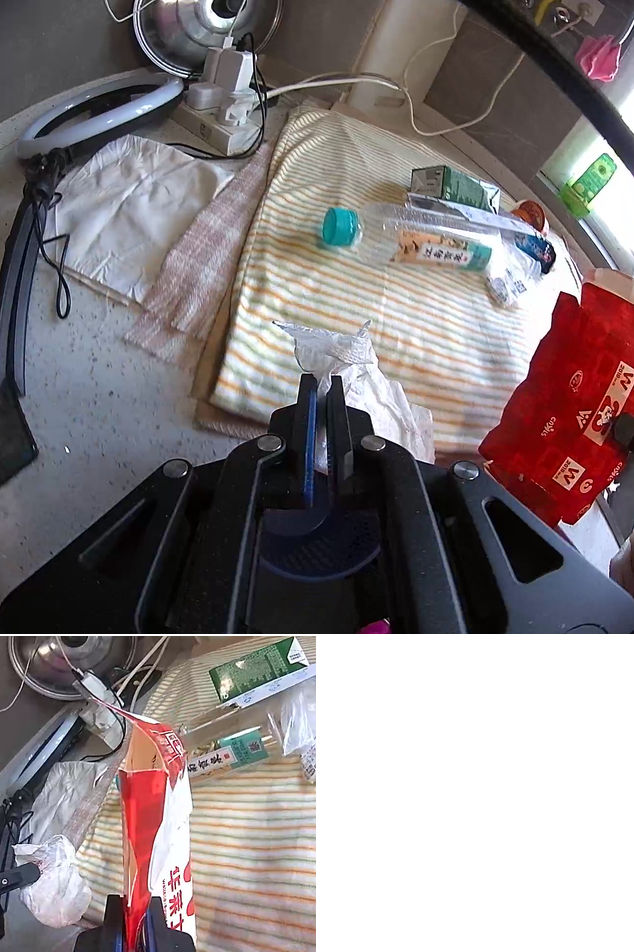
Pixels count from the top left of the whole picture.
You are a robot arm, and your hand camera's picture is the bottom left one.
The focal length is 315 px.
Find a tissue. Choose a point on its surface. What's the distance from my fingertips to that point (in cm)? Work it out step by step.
Where the fingertips would meet: pixel (131, 908), depth ~ 12.9 cm
Tissue: pixel (52, 874), depth ~ 27.3 cm
Forward = object depth - fingertip depth = 27.3 - 12.9 = 14.4 cm
Right of the fingertips ~ -6.9 cm
Down from the fingertips ~ 1.1 cm
Straight-line distance = sqrt(forward**2 + right**2 + down**2) = sqrt(14.4**2 + (-6.9)**2 + 1.1**2) = 16.0 cm
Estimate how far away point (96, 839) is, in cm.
37.5
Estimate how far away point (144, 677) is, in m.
0.604
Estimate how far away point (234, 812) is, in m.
0.271
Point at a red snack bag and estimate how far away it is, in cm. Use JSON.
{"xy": [151, 823], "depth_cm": 10.6}
